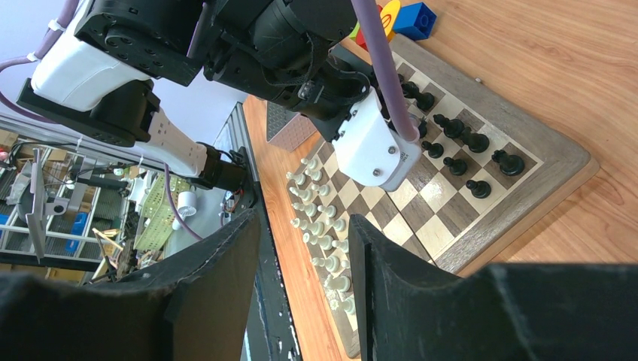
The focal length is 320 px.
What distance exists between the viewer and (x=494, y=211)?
26.5 cm

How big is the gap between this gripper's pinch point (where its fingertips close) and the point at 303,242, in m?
0.362

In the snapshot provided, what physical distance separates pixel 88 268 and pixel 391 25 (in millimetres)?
4791

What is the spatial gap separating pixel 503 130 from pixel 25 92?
0.467m

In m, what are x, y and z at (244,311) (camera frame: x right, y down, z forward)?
(-0.025, 0.047, 0.113)

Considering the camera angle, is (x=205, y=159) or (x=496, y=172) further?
(x=205, y=159)

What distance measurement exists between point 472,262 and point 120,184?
1640 mm

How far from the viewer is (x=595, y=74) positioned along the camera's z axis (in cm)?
25.8

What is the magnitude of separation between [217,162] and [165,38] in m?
0.493

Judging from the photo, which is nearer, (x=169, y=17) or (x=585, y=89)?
(x=169, y=17)

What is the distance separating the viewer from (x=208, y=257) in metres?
0.088

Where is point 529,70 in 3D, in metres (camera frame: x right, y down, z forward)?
(0.201, -0.102, 0.301)

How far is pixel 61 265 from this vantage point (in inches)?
152.18

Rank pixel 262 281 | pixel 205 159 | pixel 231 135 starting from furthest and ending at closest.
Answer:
pixel 231 135 > pixel 205 159 > pixel 262 281

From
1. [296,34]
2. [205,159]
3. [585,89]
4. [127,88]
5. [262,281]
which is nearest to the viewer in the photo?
[296,34]

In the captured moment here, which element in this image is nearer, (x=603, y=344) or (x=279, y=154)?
(x=603, y=344)

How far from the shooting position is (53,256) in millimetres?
3797

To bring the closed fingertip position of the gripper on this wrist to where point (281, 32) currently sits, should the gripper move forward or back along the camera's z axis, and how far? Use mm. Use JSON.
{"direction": "forward", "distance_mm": 36}

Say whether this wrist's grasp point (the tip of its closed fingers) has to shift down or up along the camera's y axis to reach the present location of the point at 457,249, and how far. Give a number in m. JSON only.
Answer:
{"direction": "down", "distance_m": 0.044}

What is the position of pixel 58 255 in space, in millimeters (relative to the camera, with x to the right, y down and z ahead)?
(-3092, 919, 3835)

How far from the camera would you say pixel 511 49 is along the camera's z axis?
0.321 m

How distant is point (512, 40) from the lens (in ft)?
1.057

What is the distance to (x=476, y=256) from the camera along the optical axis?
0.268m

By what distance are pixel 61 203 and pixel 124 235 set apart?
2938 millimetres

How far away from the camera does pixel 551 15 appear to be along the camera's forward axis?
0.299 meters

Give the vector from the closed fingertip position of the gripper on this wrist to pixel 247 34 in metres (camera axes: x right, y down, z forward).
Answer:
(-0.037, -0.108, 0.052)

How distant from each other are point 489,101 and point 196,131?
0.861 metres
